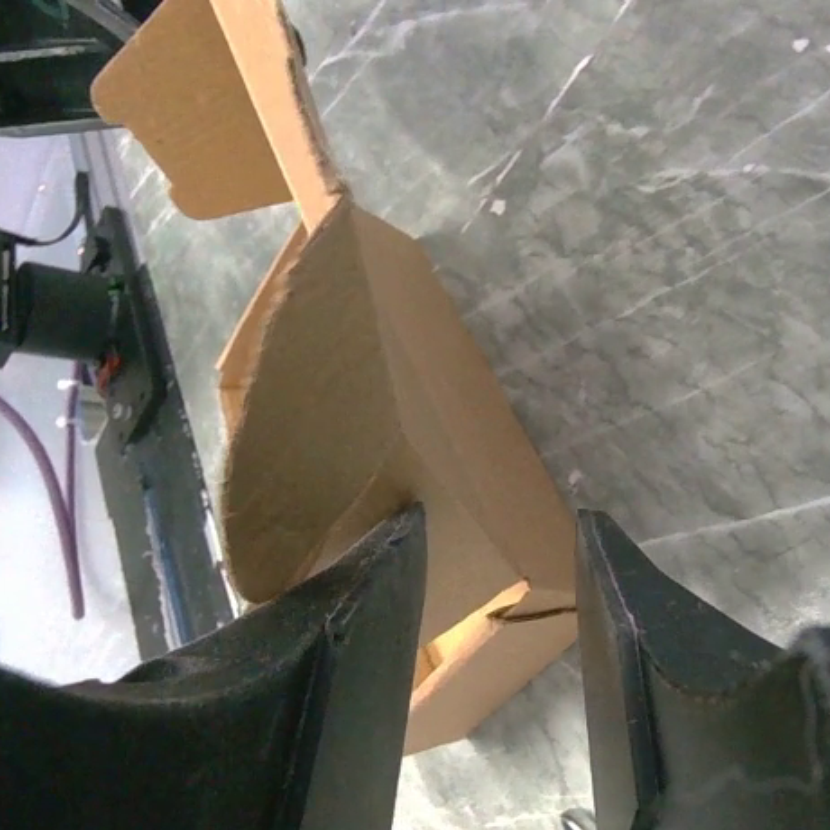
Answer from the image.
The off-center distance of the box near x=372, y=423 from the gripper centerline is 2 centimeters to the left.
